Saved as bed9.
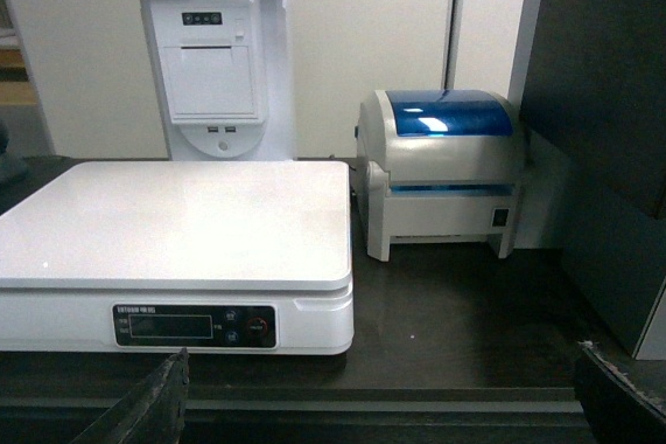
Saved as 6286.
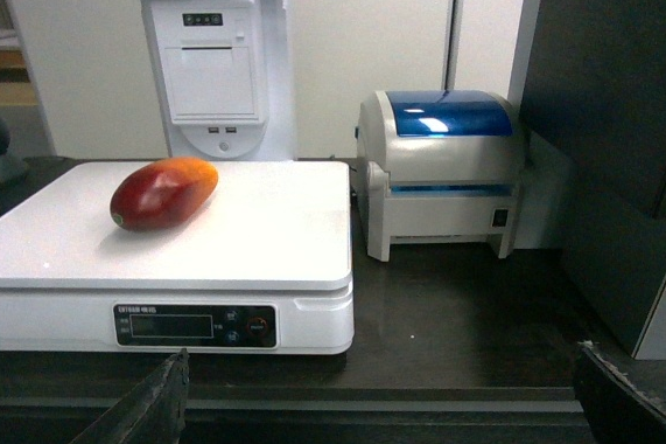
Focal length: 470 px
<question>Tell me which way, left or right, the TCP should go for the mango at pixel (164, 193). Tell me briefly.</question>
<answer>The mango at pixel (164, 193)? left.</answer>
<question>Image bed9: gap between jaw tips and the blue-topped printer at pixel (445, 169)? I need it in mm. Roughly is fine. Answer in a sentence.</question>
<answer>The fingertips are 432 mm from the blue-topped printer at pixel (445, 169).</answer>
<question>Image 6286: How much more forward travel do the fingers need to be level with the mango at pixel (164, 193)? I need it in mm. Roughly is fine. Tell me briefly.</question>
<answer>310 mm ahead.</answer>
